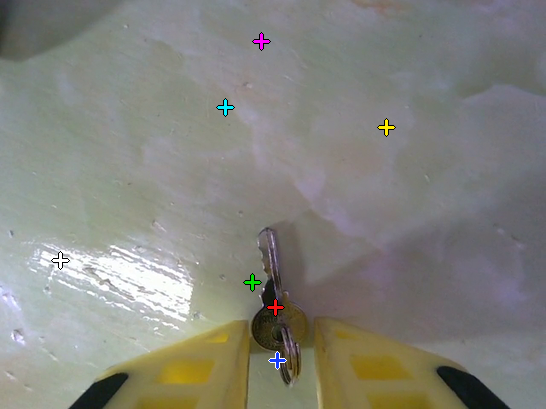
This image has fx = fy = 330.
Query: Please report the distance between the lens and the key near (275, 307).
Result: 9.2 cm
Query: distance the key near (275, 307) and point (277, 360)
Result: 1.6 cm
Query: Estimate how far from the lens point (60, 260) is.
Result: 9.4 cm
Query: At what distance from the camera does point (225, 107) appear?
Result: 8.9 cm
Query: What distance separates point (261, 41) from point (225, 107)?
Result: 2.0 cm
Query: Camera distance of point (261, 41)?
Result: 8.7 cm
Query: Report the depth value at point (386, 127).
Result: 8.8 cm
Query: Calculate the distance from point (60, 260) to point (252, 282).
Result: 5.5 cm
